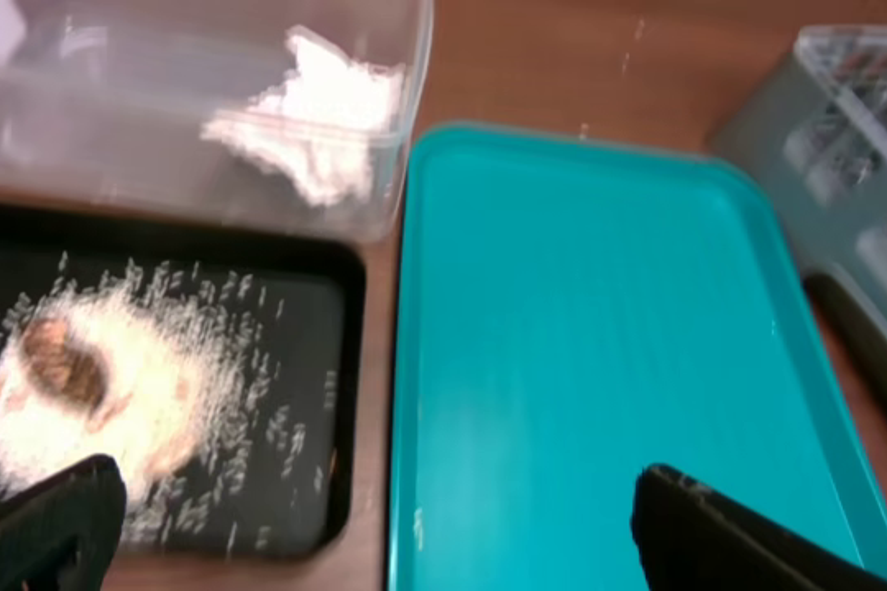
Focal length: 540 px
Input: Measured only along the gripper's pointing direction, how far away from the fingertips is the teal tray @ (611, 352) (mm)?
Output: 241 millimeters forward.
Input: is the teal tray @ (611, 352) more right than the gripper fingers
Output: yes
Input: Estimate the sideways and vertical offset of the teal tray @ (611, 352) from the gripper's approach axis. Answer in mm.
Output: 158 millimeters right / 122 millimeters down.
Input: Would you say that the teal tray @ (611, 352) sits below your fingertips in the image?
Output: No.
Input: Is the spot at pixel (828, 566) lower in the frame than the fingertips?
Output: Yes.
